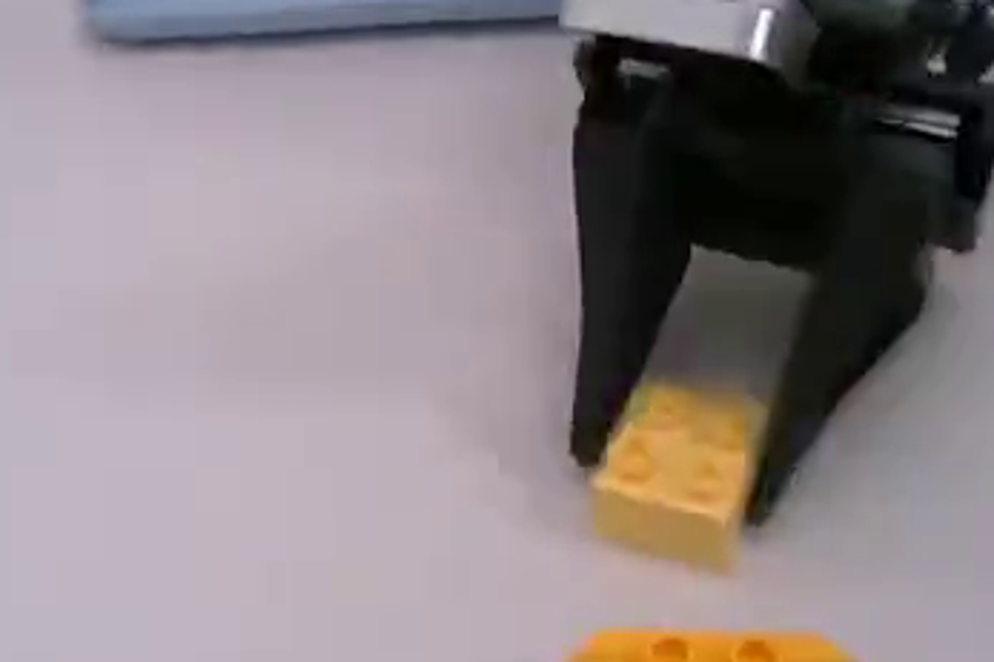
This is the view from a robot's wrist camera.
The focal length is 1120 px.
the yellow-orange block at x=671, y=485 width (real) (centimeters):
3.2
